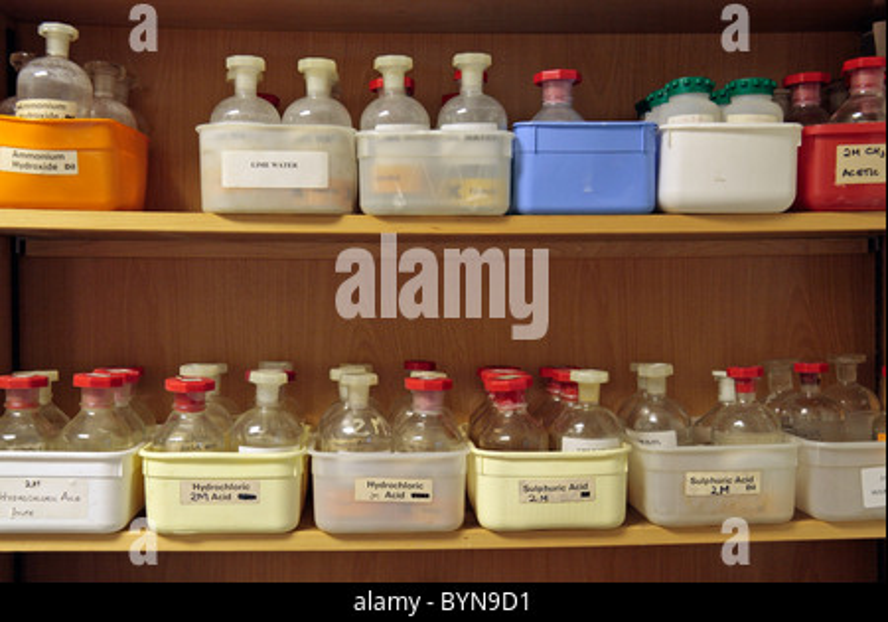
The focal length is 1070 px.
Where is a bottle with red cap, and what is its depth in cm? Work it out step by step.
Location: (427, 417)
Endpoints: (427, 451), (429, 372)
Size in the image = √((429 - 427)² + (451 - 372)²) = 79 px
True size ≈ 8.5 cm
Distance = focal length · true size / size in the image = 1070 · 8.5 / 79 = 115.1 cm
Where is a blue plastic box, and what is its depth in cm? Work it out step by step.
Location: (585, 166)
Endpoints: (514, 168), (656, 166)
Size in the image = √((656 - 514)² + (168 - 166)²) = 142 px
True size ≈ 15.1 cm
Distance = focal length · true size / size in the image = 1070 · 15.1 / 142 = 113.8 cm
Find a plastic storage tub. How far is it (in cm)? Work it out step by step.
Location: (713, 484)
Endpoints: (630, 484), (794, 482)
Size in the image = √((794 - 630)² + (484 - 482)²) = 164 px
True size ≈ 17.5 cm
Distance = focal length · true size / size in the image = 1070 · 17.5 / 164 = 114.2 cm
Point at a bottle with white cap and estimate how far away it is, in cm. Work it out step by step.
Location: (54, 79)
Endpoints: (50, 117), (58, 22)
Size in the image = √((58 - 50)² + (117 - 22)²) = 95 px
True size ≈ 10.4 cm
Distance = focal length · true size / size in the image = 1070 · 10.4 / 95 = 117.1 cm
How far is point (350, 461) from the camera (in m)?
1.120
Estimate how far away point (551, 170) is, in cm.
113.7
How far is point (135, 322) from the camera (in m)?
1.340
